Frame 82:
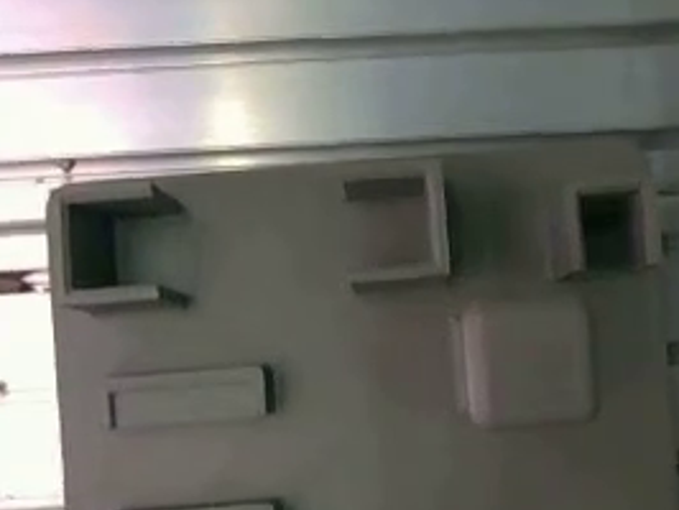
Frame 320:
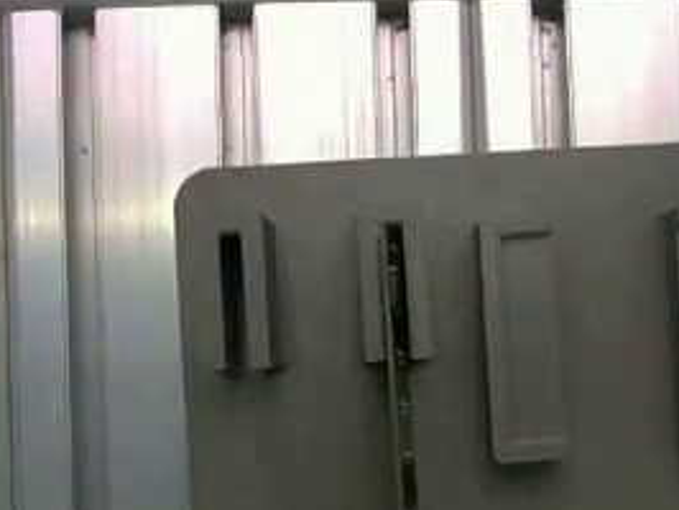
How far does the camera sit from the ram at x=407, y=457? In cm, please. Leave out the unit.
23.5
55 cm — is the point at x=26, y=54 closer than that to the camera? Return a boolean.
true
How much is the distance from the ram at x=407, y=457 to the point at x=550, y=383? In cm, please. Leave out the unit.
3.8
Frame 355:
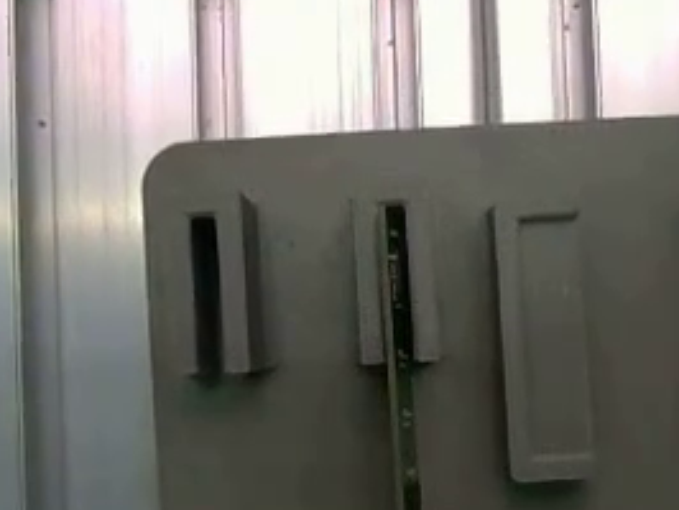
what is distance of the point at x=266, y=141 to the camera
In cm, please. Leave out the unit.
21.8
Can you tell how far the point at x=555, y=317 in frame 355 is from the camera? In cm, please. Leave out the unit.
20.3
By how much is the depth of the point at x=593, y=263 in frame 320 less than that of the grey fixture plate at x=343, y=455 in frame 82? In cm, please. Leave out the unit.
11.0
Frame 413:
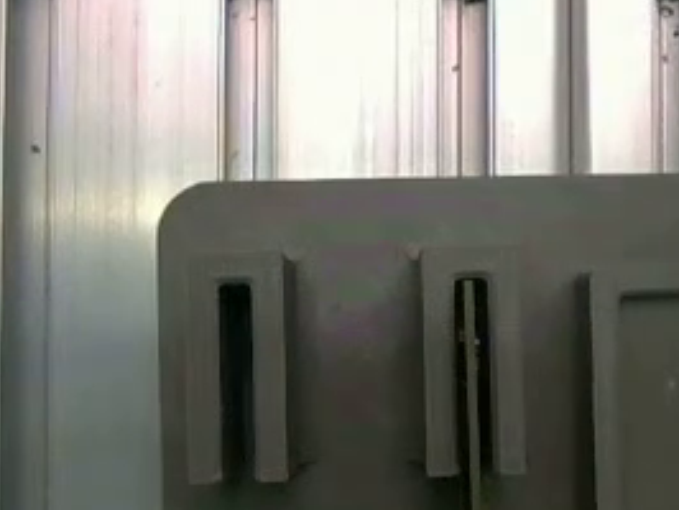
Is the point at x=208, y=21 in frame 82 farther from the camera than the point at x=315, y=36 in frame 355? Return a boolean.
true
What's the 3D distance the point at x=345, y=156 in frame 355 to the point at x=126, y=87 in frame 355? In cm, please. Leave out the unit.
5.2
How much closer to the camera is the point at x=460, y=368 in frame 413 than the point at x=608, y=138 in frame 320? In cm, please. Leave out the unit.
9.6
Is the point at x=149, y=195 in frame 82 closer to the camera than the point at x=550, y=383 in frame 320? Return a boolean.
false
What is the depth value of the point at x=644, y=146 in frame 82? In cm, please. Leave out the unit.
36.9
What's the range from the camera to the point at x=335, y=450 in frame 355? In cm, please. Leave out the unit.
21.2
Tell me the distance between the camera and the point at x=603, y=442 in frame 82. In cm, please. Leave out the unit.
35.2
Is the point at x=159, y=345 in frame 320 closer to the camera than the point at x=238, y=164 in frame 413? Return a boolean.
false
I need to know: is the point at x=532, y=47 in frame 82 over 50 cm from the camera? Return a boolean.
false
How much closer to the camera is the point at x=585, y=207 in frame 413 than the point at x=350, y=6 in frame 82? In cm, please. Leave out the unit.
20.3
